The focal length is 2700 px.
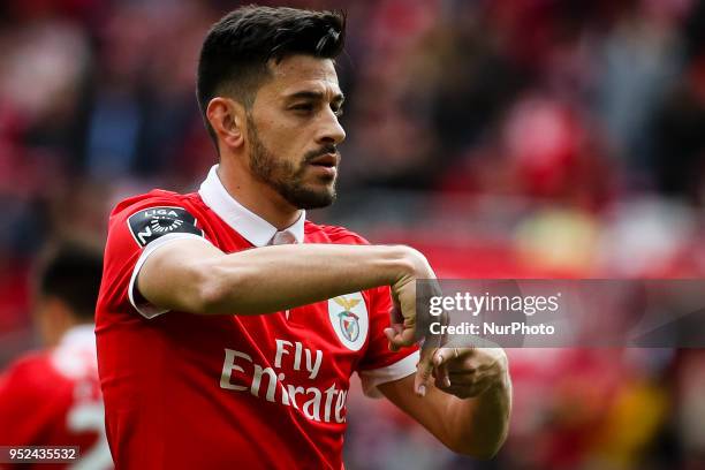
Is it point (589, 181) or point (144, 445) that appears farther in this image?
point (589, 181)

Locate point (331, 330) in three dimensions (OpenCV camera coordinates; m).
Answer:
(-0.06, 0.26, 7.46)

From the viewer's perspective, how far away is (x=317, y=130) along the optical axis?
23.6 feet

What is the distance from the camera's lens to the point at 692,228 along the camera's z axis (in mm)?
19594

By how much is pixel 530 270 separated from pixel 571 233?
5.36 ft

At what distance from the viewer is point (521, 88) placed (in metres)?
23.3

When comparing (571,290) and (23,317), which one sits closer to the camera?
(571,290)

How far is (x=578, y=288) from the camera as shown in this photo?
6.36 meters

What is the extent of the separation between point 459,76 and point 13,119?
3.84 meters

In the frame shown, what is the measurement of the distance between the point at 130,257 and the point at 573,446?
1021 centimetres

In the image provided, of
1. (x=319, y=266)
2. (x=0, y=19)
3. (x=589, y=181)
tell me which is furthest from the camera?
(x=0, y=19)

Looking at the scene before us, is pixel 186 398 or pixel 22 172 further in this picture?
pixel 22 172

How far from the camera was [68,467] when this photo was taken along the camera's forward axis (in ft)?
30.9

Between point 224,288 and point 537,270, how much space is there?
1246 cm

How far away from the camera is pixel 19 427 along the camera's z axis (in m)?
9.16

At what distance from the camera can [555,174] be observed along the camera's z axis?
21344 mm

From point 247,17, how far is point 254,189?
0.48 m

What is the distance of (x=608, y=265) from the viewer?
736 inches

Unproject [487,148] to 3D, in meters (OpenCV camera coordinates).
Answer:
(1.12, -0.72, 22.30)

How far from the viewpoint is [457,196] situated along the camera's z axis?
20.8 m

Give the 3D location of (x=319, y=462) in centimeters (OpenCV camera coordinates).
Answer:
(-9, 61, 728)

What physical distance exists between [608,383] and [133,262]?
10239 millimetres

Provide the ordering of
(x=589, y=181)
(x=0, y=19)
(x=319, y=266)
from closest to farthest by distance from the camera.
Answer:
1. (x=319, y=266)
2. (x=589, y=181)
3. (x=0, y=19)
